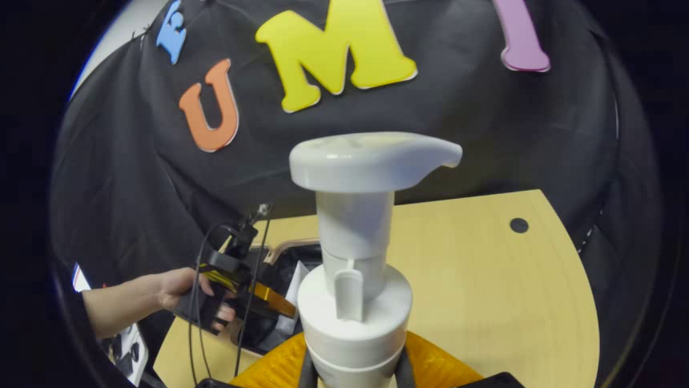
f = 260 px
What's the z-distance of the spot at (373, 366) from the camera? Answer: 8.3 cm
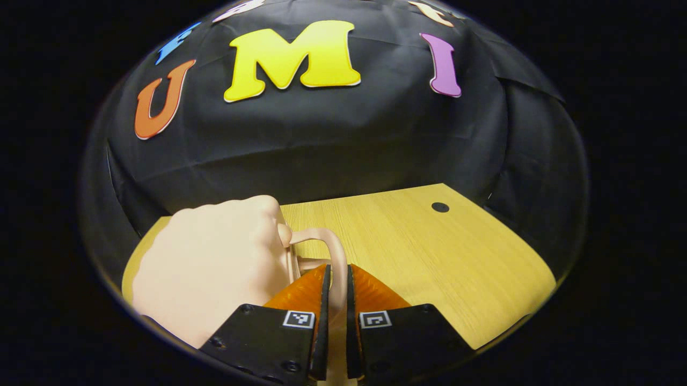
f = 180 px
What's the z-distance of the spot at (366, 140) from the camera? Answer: 40.6 cm
